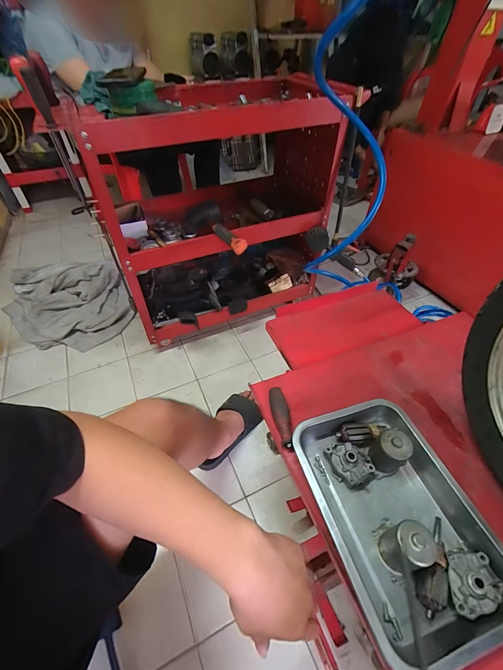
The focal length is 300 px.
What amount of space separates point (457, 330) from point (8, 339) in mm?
1521

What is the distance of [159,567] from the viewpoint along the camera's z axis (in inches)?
26.63

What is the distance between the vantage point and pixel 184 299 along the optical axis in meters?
1.12

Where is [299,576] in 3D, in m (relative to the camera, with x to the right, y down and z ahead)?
(0.050, 0.252, 0.311)

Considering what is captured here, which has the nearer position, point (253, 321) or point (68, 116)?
point (68, 116)

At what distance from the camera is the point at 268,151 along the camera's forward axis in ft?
7.27

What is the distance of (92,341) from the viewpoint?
115.6cm

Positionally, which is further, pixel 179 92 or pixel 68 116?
pixel 179 92

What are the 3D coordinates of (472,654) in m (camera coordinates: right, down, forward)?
(0.238, 0.344, 0.320)

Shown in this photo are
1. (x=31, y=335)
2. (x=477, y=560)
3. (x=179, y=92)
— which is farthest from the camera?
(x=31, y=335)

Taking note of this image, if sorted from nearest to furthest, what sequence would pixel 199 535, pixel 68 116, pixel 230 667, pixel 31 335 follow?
pixel 199 535 < pixel 230 667 < pixel 68 116 < pixel 31 335

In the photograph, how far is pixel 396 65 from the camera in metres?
1.41

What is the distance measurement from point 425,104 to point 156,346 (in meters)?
1.32

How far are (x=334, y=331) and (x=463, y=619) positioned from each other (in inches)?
19.73

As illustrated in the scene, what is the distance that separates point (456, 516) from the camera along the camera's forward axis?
448 millimetres

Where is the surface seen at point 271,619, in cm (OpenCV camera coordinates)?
(1.9, 26.8, 28.0)

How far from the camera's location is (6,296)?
4.748ft

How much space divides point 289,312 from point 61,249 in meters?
1.58

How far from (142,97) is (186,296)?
61.2 cm

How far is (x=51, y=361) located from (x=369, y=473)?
3.723ft

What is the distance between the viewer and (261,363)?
104.9 cm

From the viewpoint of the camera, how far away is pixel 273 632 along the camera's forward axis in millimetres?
288

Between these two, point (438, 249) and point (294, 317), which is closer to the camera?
point (294, 317)
